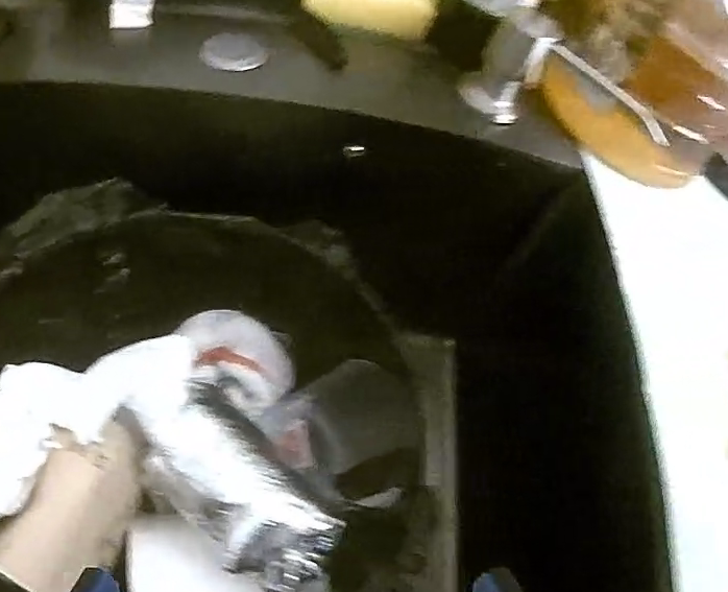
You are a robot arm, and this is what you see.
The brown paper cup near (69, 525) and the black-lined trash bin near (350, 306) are 7 inches apart.
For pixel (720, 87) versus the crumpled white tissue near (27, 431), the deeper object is pixel (720, 87).
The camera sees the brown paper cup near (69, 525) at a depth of 9 inches.
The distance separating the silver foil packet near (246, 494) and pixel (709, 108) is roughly 12 inches.
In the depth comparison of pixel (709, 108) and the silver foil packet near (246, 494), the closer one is the silver foil packet near (246, 494).
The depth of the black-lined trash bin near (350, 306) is 13 inches.
